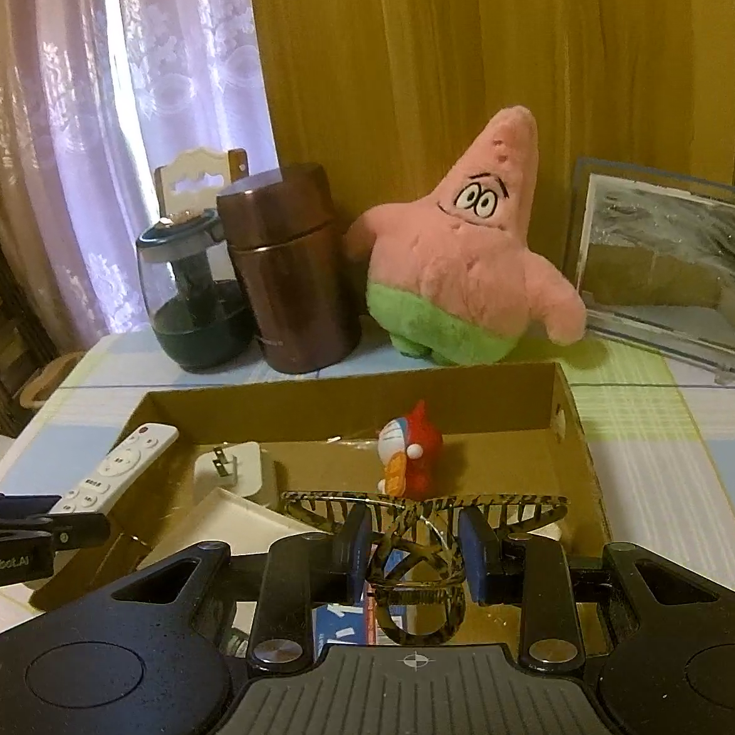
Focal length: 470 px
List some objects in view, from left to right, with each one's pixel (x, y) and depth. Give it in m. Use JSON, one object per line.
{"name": "wooden chair", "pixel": [39, 388], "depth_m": 1.510}
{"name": "wooden chair", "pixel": [192, 181], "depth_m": 1.031}
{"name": "glass coffee pot", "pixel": [198, 312], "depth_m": 0.455}
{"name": "white power adapter", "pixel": [245, 470], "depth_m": 0.319}
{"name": "brown metal thermos", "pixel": [285, 245], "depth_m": 0.390}
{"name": "red toy figurine", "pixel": [409, 446], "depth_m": 0.295}
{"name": "pink starfish plush toy", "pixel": [454, 277], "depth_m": 0.365}
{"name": "cardboard box", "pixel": [505, 428], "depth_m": 0.360}

